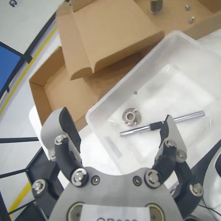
<question>how wide would u say the flange at (131, 118) is
Give it in centimetres. Answer in JSON.</question>
<answer>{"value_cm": 5.6}</answer>
<question>Find the distance between the flange at (131, 118) and the camera. Give it in centimetres. Answer in JSON.</question>
<answer>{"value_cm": 29.4}</answer>
<question>How far from the camera would you say the rod at (136, 130) is? Give it in centimetres. Answer in JSON.</question>
<answer>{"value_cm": 29.0}</answer>
